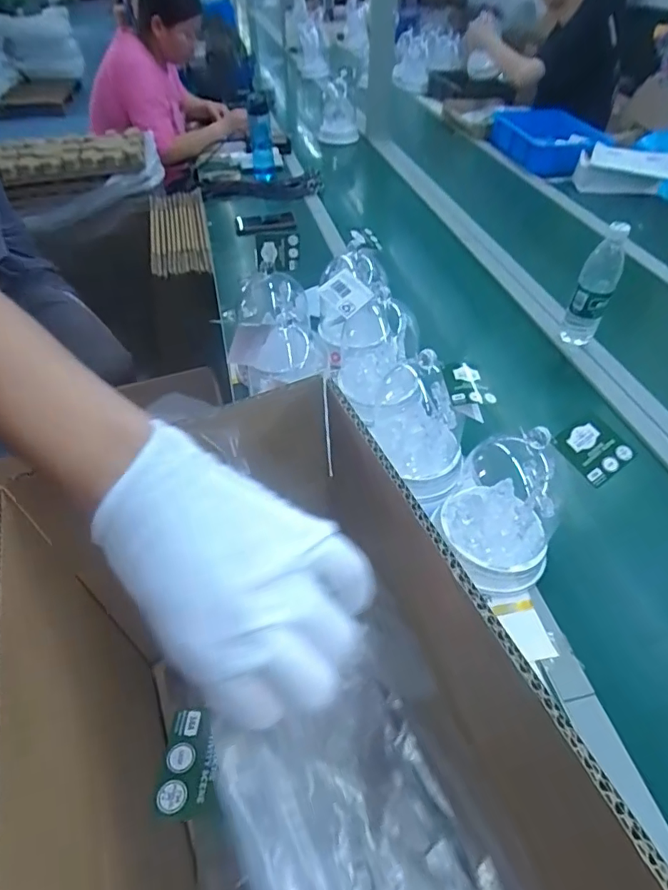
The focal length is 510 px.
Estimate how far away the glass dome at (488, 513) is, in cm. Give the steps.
Opposite edges: (497, 435), (497, 598)
Real size ≈ 20.0 cm
Apparent size = 598 − 435 = 163 px
Depth = focal length × real size / apparent size = 510 × 20.0 / 163 = 62.6 cm
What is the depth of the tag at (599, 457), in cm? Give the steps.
Opposite edges: (571, 424), (618, 472)
Real size ≈ 7.4 cm
Apparent size = √((618 − 571)² + (472 − 424)²) = 67 px
Depth = focal length × real size / apparent size = 510 × 7.4 / 67 = 56.3 cm
